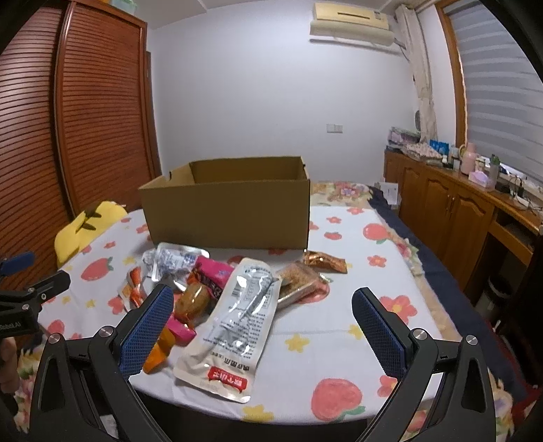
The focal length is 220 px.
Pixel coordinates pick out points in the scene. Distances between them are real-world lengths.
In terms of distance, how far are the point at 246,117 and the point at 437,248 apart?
6.823 feet

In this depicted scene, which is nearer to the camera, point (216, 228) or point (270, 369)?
point (270, 369)

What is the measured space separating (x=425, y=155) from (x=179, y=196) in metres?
1.836

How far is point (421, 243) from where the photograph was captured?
80.9 centimetres

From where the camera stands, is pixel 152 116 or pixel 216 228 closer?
pixel 216 228

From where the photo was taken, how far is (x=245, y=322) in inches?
7.85

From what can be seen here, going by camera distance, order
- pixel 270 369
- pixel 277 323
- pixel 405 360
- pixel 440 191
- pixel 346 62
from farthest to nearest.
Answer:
pixel 346 62, pixel 440 191, pixel 277 323, pixel 270 369, pixel 405 360

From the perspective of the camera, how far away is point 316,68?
1.738 meters

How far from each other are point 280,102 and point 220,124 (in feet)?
2.143

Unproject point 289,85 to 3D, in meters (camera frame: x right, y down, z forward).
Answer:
(0.188, -1.353, 1.843)

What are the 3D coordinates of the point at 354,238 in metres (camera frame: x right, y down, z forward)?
(0.159, 0.034, 0.390)

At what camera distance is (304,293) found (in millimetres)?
255

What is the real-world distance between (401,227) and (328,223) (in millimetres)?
722

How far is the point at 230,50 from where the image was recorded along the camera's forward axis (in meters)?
1.677

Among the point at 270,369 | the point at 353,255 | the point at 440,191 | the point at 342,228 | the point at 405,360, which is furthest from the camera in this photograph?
the point at 440,191

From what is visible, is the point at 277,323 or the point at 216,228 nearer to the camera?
the point at 277,323

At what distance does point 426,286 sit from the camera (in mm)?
576

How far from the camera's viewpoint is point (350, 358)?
17.6 cm

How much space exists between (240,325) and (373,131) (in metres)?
2.366

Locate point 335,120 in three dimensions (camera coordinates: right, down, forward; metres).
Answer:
(0.662, -1.031, 1.976)

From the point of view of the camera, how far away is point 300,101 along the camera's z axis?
1915 mm

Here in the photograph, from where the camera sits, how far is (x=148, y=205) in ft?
1.149

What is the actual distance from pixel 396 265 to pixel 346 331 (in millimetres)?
163
